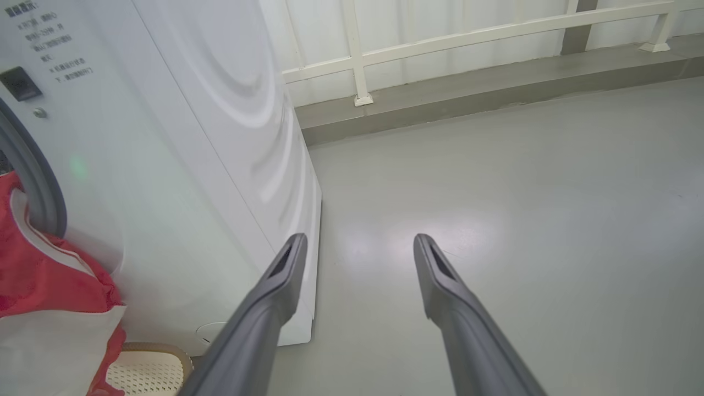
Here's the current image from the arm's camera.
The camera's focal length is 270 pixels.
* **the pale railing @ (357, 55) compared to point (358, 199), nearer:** Point (358, 199).
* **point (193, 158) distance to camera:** 9.2 inches.
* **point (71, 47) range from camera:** 6.4 inches.
